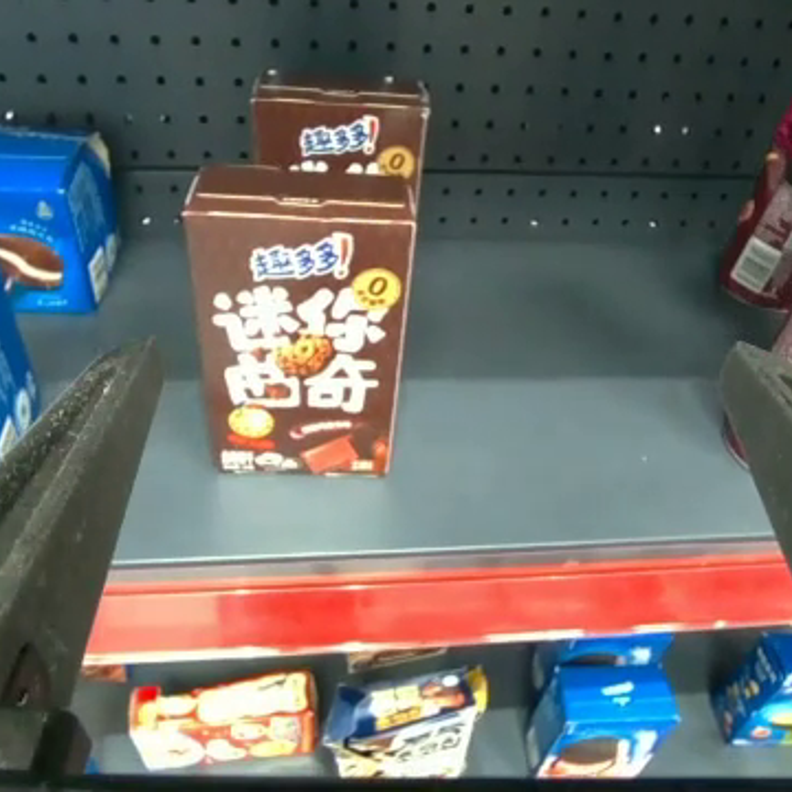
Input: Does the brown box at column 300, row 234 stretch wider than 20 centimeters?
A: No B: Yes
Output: A
